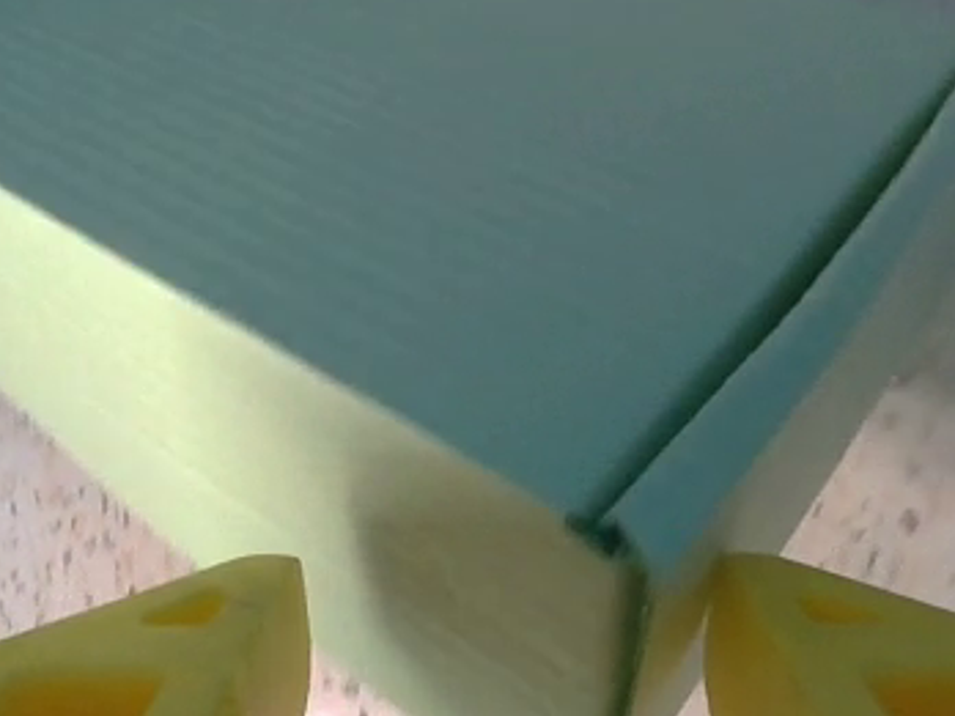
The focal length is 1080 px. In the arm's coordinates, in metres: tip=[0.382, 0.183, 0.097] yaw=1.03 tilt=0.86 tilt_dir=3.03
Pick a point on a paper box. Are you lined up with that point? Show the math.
Paper box: pixel (467, 253)
Going straight down, the gripper lands at: (503, 610)
Gap right in the image: about -0.001 m
Gap up in the image: about 0.031 m
Image right, in the arm's axes = (cos(yaw), sin(yaw)) = (cos(1.03), sin(1.03)) = (0.515, 0.857)
Image up, in the arm's axes = (-sin(yaw), cos(yaw)) = (-0.857, 0.515)
Move = gap right * image right + gap up * image up = -0.001 * (0.515, 0.857) + 0.031 * (-0.857, 0.515) = (-0.027, 0.015) m
New position = tip + move = (0.382, 0.183) + (-0.027, 0.015) = (0.355, 0.198) m
Distance to move = sqrt((-0.027)^2 + 0.015^2) = 0.031 m
Lined up (within 0.02 m)? 0.031 >= 0.02, so no
